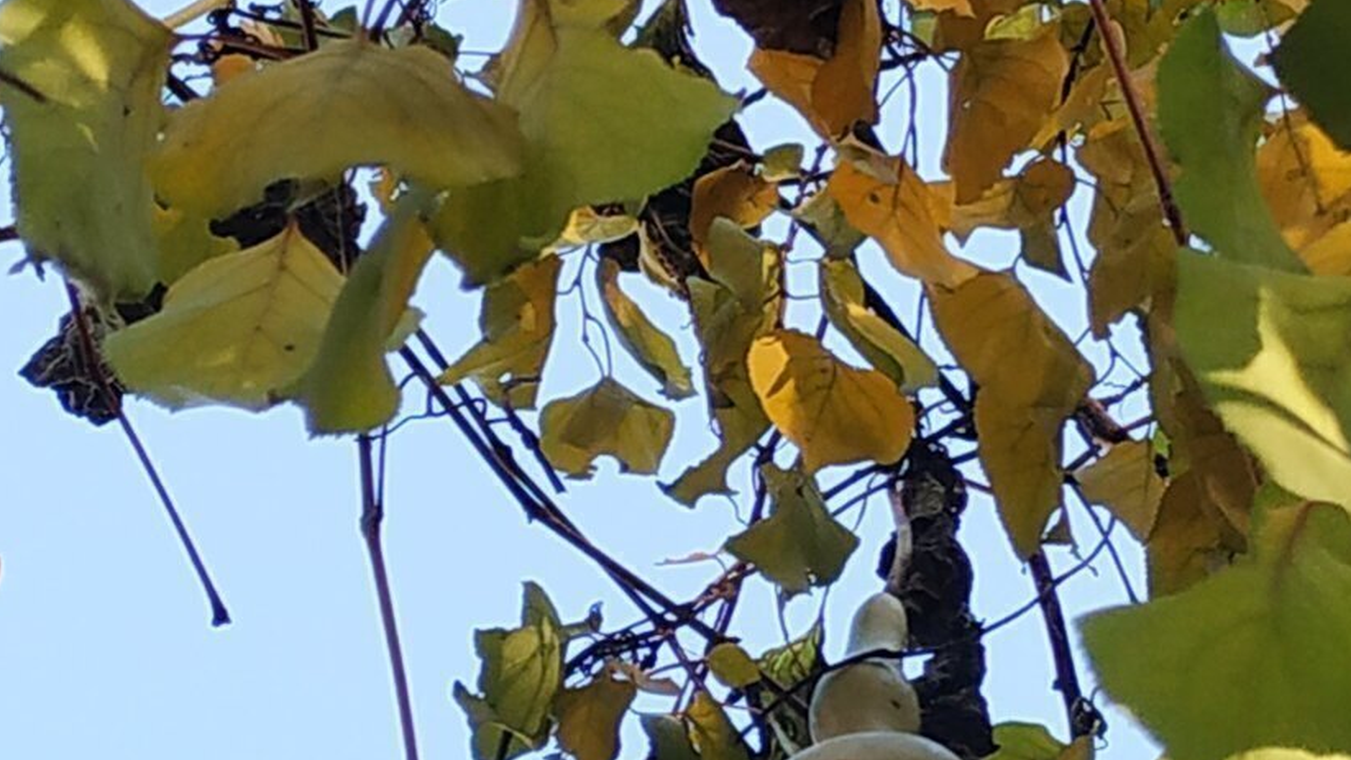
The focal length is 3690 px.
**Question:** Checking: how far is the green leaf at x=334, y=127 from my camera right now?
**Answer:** 65.8 centimeters

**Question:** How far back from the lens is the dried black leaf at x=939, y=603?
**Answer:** 116.7 centimeters

